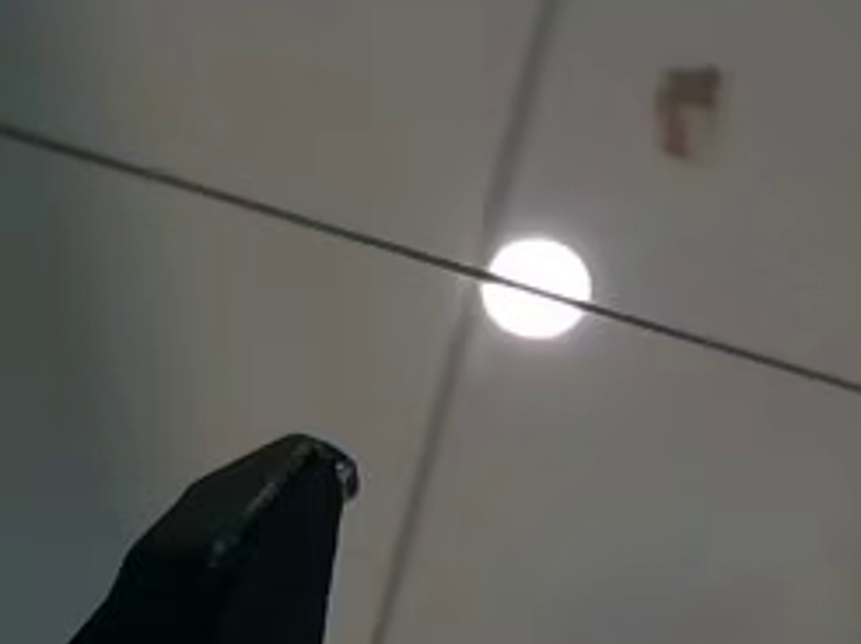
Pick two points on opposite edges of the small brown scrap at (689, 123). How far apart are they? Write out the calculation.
Real size ~ 3.9 cm
Edges: (689, 68), (689, 159)
Apparent size = 159 - 68 = 91 px
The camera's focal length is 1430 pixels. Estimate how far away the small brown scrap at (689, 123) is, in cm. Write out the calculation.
Depth = focal length * real size / apparent size = 1430 * 3.9 / 91 = 61.3 cm
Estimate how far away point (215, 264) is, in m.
0.651
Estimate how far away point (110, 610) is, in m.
0.083
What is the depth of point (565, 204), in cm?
62.8
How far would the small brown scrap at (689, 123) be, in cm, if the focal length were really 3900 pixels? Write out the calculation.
Depth = focal length * real size / apparent size = 3900 * 3.9 / 91 = 167.1 cm
